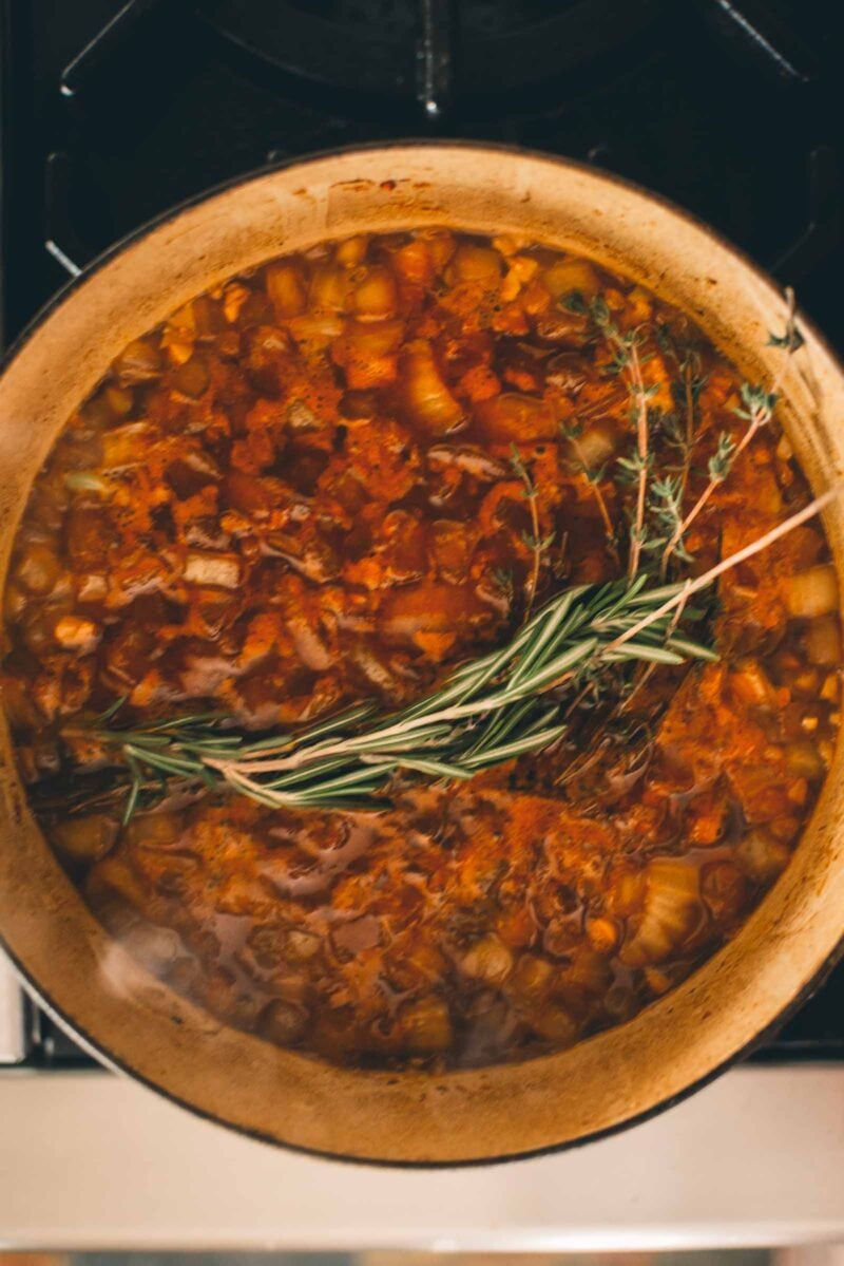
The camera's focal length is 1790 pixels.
What's the distance from my viewpoint to the diced vegetable at (427, 392) (mm)? -> 479
Compute the real length of the diced vegetable at (427, 392). Answer in mm. -> 26
